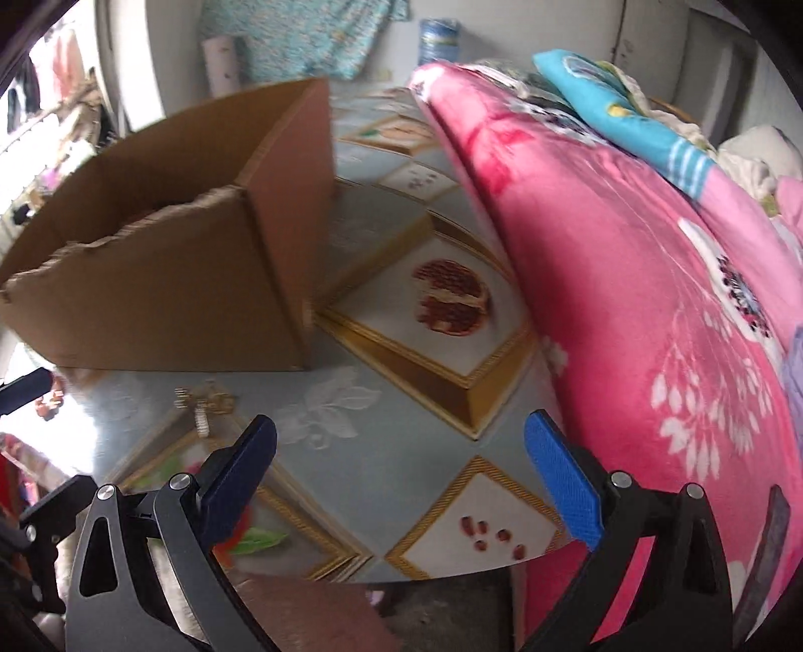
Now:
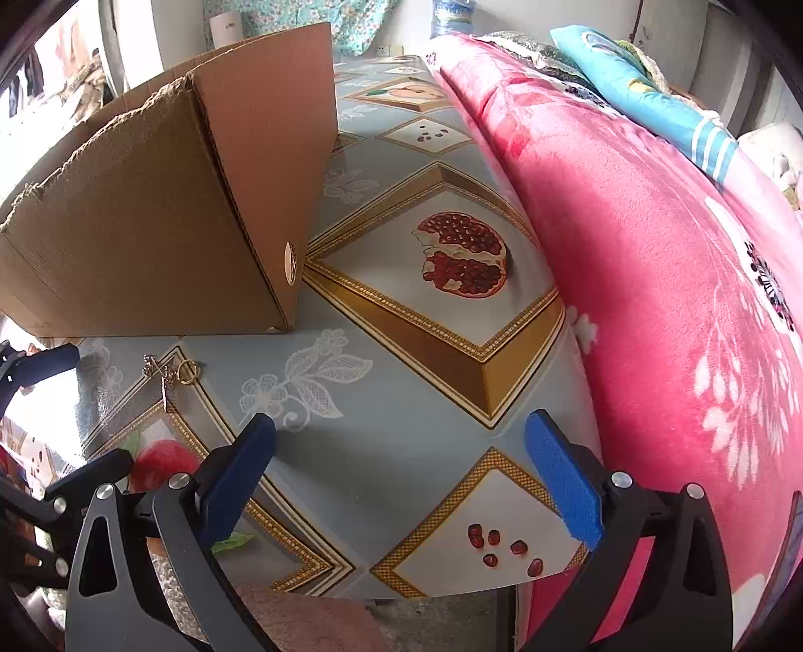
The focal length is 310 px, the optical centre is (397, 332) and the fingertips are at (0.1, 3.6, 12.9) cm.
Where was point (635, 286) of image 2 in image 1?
[601, 316]
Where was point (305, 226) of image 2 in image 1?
[315, 275]
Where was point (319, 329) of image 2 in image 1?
[333, 366]
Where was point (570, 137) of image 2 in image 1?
[547, 177]
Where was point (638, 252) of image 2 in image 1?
[604, 285]
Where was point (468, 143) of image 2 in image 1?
[455, 188]
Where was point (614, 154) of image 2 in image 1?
[588, 192]
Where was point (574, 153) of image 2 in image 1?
[550, 193]
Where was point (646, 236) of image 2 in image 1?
[612, 270]
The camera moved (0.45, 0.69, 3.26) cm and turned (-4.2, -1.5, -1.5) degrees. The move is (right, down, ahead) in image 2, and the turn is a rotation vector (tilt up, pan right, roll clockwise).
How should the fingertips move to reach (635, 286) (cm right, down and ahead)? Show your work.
Same point in image 1: (601, 316)
Lens distortion: too large to triangulate
Depth ≈ 13.6 cm
Right of the camera ≈ 13.5 cm
Down from the camera ≈ -2.6 cm
Offset = (right, down, depth) − fingertips = (13.5, -2.6, 13.6) − (0.1, 3.6, 12.9) = (13.4, -6.2, 0.7) cm
Between the fingers? no
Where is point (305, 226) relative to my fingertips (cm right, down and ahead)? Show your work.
Same point in image 1: (315, 275)
Lens distortion: too large to triangulate
Depth ≈ 15.5 cm
Right of the camera ≈ -5.0 cm
Down from the camera ≈ -5.7 cm
Offset = (right, down, depth) − fingertips = (-5.0, -5.7, 15.5) − (0.1, 3.6, 12.9) = (-5.1, -9.3, 2.6) cm
Between the fingers? no
